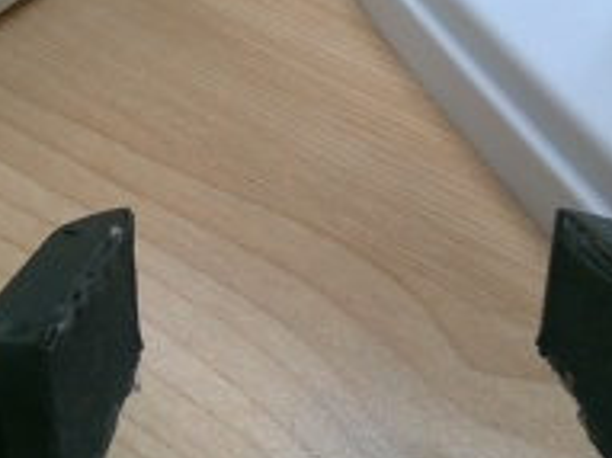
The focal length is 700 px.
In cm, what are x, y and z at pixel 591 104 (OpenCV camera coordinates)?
(6.4, -2.8, 15.9)

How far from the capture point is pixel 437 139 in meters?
0.188

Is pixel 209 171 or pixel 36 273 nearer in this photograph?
pixel 36 273

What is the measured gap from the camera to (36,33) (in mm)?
212

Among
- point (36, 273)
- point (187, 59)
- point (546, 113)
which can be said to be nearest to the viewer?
point (36, 273)

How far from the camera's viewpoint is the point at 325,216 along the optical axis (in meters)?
0.172

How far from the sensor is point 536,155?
164 millimetres

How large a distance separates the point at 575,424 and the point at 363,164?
3.11 inches

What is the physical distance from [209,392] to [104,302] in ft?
0.210

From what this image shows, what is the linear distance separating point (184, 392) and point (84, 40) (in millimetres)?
121

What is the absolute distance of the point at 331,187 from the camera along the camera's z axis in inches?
6.99

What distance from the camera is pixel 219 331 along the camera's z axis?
15.3cm

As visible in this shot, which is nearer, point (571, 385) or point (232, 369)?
point (571, 385)

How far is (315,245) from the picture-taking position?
16.7 cm

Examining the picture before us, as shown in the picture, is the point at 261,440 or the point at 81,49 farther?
the point at 81,49

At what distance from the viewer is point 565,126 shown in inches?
6.28

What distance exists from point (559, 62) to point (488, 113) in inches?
0.79

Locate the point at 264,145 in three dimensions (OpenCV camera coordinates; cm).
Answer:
(-1.1, -2.2, 18.6)

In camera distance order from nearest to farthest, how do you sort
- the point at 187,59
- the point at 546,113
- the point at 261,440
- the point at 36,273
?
the point at 36,273 < the point at 261,440 < the point at 546,113 < the point at 187,59

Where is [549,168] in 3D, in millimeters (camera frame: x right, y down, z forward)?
(56, -14, 162)

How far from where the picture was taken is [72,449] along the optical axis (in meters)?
0.074

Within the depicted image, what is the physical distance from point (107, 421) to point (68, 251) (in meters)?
0.022

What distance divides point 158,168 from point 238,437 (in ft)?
0.245
